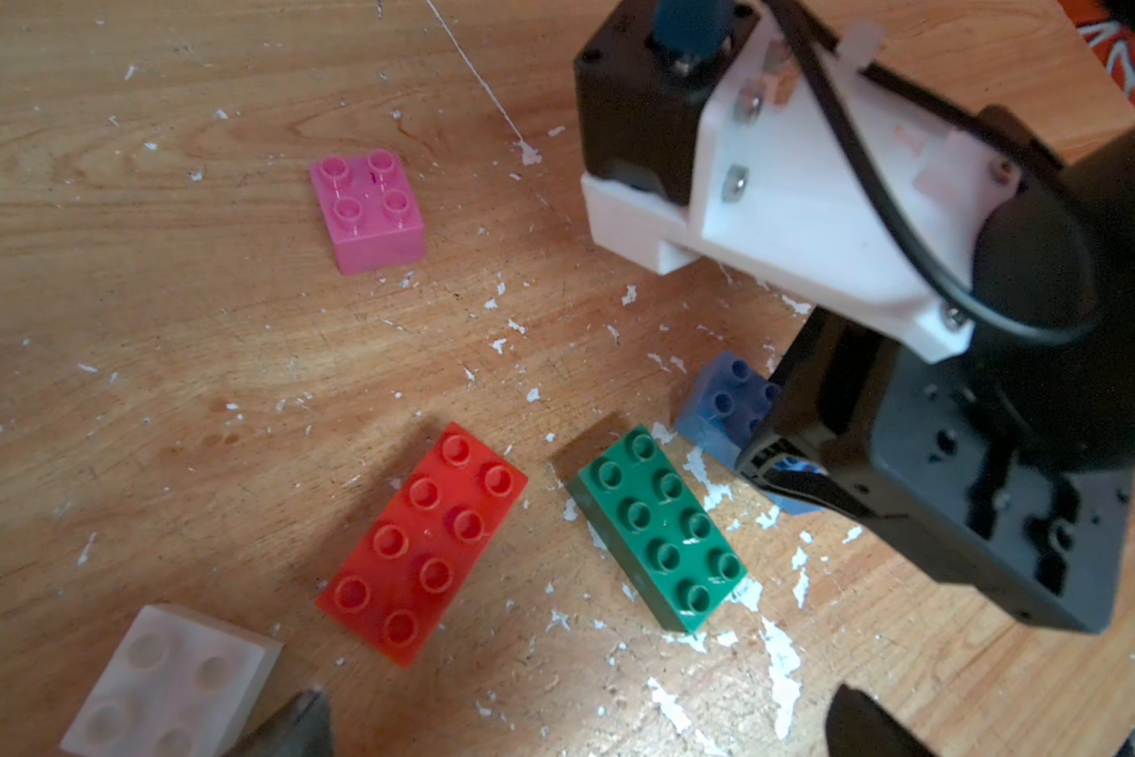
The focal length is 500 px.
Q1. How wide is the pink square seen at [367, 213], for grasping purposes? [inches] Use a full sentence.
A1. A grasp on the pink square seen at [367, 213] requires a jaw opening of about 1.2 in.

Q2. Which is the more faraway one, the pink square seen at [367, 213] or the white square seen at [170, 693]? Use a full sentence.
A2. Given the pink square seen at [367, 213] and the white square seen at [170, 693], the farther one from the lens is the pink square.

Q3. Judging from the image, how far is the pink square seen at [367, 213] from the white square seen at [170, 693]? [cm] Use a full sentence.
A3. The distance from the pink square seen at [367, 213] to the white square seen at [170, 693] is 14.7 cm.

